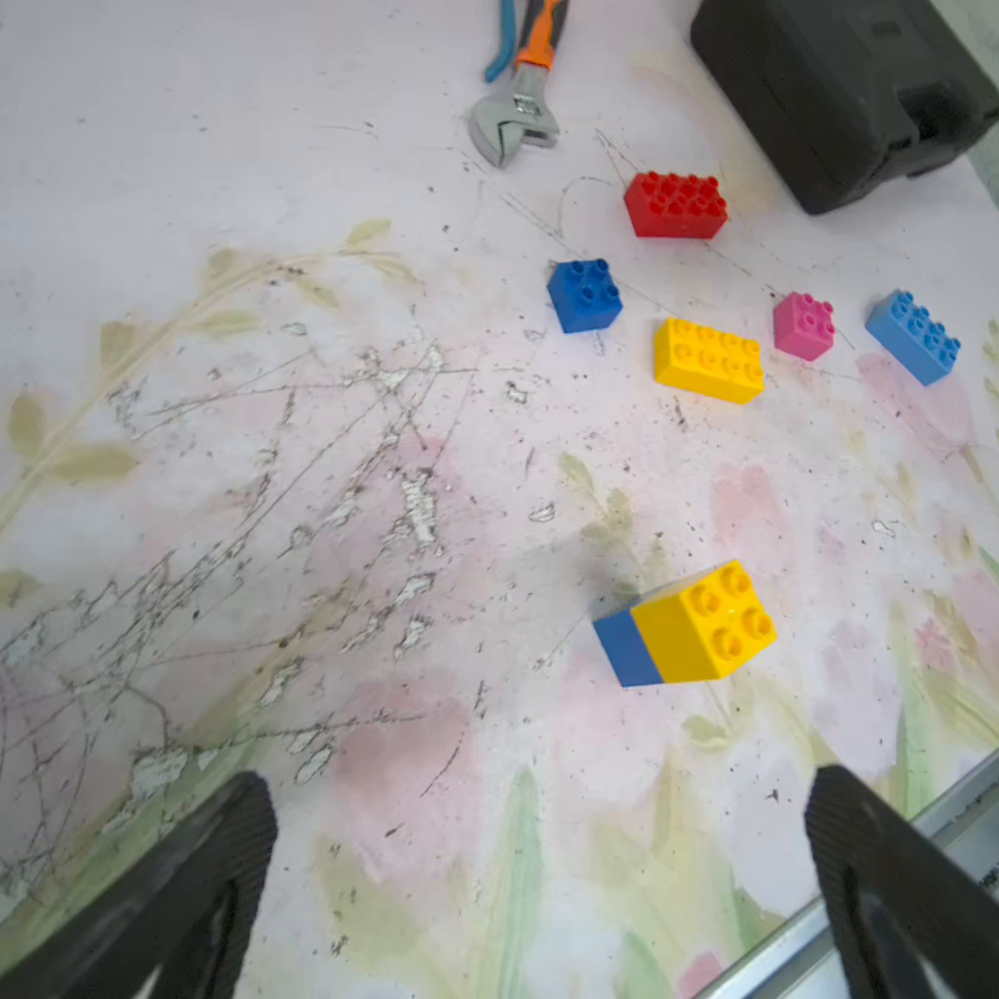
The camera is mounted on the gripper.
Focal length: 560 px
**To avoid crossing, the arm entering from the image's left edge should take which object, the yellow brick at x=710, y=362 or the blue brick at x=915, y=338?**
the yellow brick

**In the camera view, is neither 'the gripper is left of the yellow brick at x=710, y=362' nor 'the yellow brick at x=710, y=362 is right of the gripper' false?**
yes

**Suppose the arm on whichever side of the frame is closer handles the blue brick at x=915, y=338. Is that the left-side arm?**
no

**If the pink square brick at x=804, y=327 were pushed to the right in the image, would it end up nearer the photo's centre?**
no

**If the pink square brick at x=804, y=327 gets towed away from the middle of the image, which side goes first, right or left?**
right

